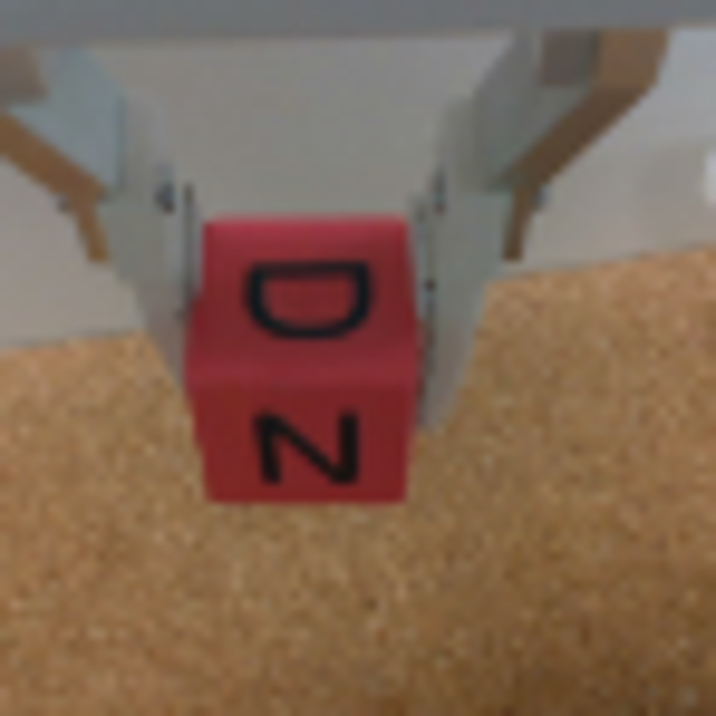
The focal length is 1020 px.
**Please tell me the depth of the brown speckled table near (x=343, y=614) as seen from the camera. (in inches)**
About 13.3 in

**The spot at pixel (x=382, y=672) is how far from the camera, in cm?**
About 32.4 cm

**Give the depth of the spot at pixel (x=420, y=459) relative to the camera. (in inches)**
About 15.4 in

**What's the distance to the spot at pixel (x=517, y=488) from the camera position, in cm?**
About 38.3 cm

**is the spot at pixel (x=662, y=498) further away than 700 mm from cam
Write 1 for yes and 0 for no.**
0

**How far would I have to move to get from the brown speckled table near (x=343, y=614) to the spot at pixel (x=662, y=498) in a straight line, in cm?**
About 13.1 cm

